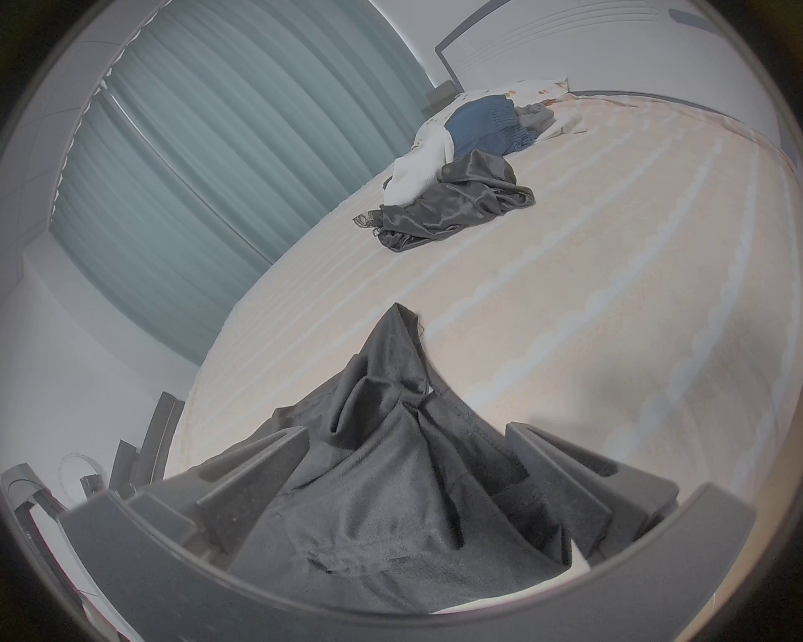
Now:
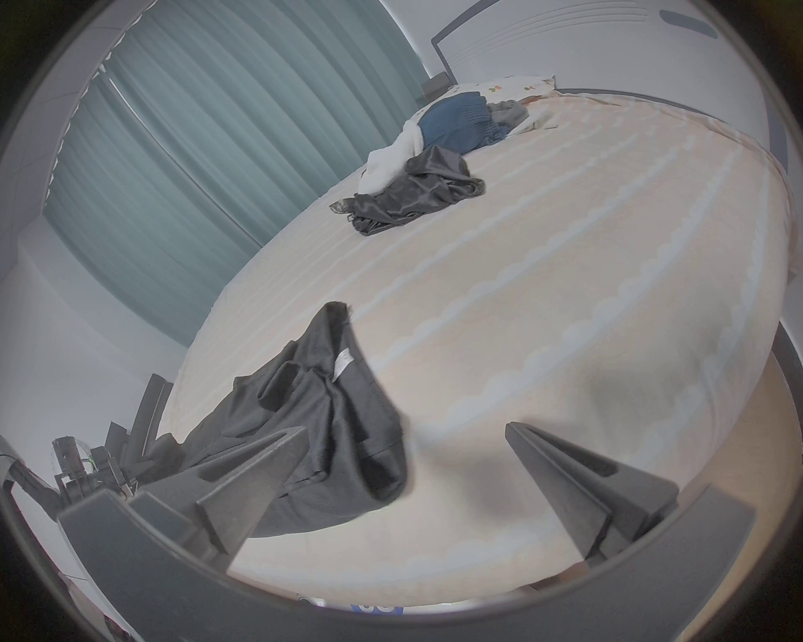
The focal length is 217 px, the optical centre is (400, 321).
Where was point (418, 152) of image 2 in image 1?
[450, 158]
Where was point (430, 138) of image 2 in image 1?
[460, 144]
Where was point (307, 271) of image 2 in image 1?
[329, 292]
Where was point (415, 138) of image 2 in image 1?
[445, 143]
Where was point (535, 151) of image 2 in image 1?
[574, 157]
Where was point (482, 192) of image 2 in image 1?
[533, 202]
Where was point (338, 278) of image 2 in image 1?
[372, 301]
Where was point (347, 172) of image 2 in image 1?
[357, 186]
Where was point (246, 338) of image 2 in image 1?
[263, 367]
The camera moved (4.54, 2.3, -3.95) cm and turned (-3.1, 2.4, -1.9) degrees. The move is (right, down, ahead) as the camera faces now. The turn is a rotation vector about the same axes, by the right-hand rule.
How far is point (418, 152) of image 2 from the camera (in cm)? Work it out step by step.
In image 1: (450, 158)
Lens distortion: too large to triangulate
Estimated depth ≈ 32.1 cm
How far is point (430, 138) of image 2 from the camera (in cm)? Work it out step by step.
In image 1: (460, 144)
Lens distortion: too large to triangulate
Estimated depth ≈ 32.1 cm
